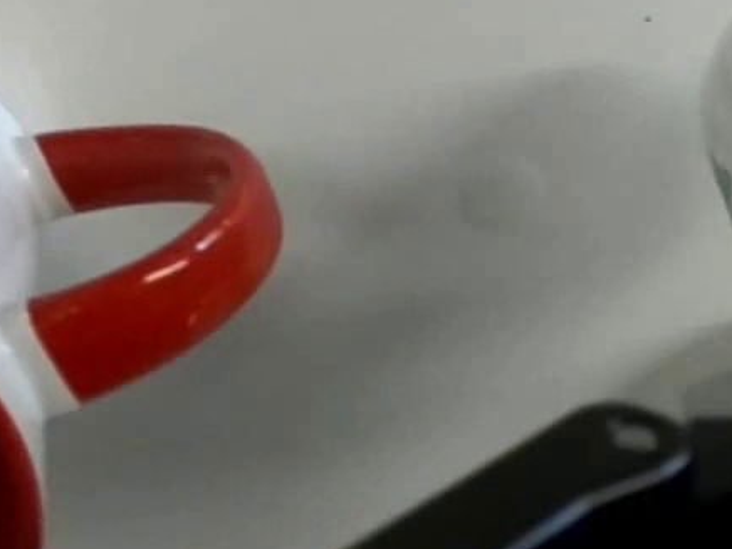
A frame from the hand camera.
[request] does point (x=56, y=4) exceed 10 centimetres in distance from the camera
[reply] yes
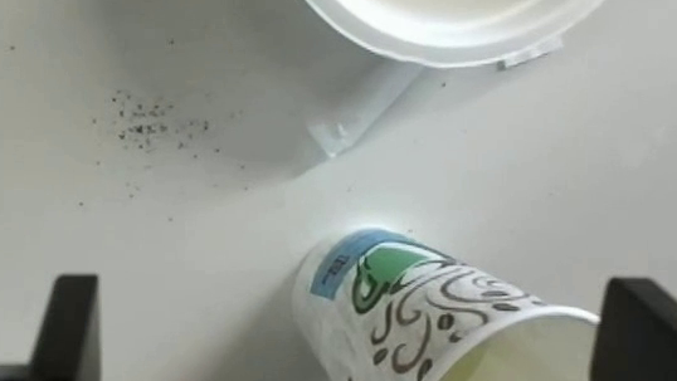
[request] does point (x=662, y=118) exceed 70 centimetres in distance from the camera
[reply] no
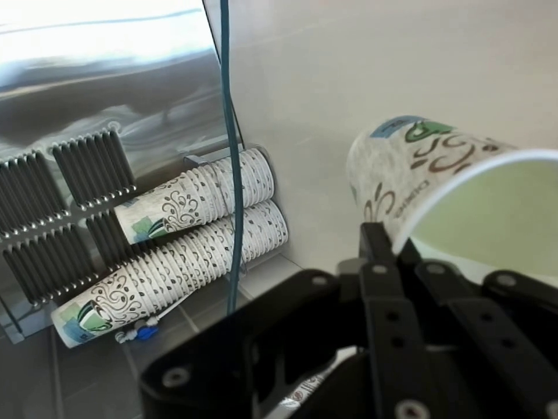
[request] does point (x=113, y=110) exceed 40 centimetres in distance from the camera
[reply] yes
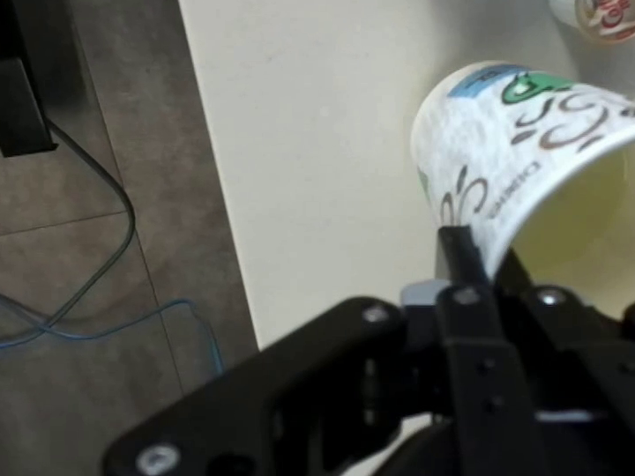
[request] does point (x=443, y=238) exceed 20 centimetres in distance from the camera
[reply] no
